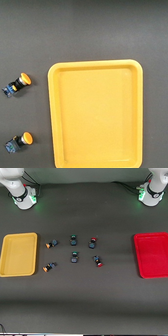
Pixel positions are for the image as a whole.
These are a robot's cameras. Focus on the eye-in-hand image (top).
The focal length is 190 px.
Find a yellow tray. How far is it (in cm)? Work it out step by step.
Pixel: (97, 115)
Edge pixels: (51, 119), (142, 115)
Size in the image = sqrt((142 - 51)^2 + (119 - 115)^2) = 91 px
True size: about 27.0 cm
Distance from the camera = focal length * true size / size in the image = 190 * 27.0 / 91 = 56.4 cm
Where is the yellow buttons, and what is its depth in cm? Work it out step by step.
Pixel: (18, 85)
Edge pixels: (6, 94), (28, 76)
Size in the image = sqrt((28 - 6)^2 + (94 - 76)^2) = 28 px
True size: about 8.5 cm
Distance from the camera = focal length * true size / size in the image = 190 * 8.5 / 28 = 57.7 cm
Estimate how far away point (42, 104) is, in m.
0.581
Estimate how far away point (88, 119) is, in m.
0.582
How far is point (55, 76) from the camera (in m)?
0.547
